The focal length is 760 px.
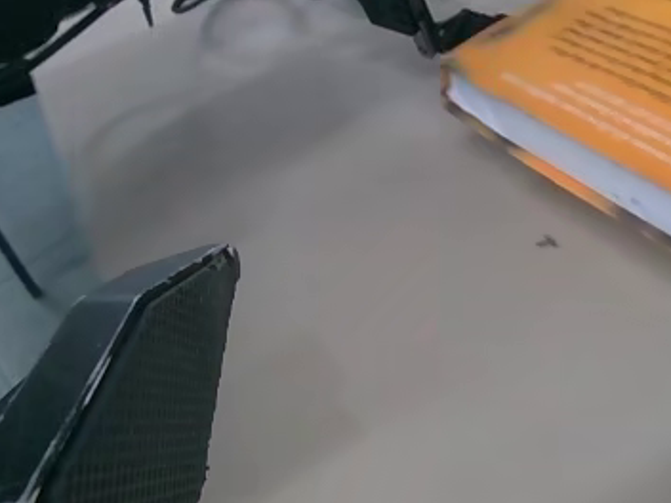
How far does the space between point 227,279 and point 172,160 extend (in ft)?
1.063

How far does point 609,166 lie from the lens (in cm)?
28.0

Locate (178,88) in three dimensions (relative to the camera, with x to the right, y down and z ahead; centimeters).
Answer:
(-9.3, -9.8, 45.8)

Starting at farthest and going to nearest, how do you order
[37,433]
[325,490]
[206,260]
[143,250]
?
[143,250] > [325,490] > [206,260] > [37,433]

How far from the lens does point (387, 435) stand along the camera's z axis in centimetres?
27.4

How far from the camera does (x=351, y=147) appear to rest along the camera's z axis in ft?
1.269

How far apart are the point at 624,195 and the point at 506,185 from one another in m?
0.070

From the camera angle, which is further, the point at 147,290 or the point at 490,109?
the point at 490,109

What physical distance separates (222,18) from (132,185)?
15.5 centimetres

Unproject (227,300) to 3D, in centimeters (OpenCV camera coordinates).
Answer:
(-1.4, 0.6, 10.4)

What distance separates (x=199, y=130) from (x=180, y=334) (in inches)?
14.01

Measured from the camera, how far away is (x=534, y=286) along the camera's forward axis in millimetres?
302

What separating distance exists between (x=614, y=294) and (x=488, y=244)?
0.058 metres

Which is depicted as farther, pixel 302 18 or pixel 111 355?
pixel 302 18

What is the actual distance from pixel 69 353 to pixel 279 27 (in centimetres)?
43.2

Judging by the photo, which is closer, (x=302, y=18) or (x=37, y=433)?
(x=37, y=433)

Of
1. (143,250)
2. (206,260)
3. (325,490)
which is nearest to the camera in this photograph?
(206,260)

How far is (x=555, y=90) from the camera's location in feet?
1.010

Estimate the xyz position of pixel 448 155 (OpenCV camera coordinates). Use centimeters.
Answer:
(5.6, -4.7, 36.6)

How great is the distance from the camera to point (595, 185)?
296 mm

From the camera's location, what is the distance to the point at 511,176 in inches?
13.68

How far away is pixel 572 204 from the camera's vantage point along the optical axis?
0.327 m

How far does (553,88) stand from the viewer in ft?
1.014
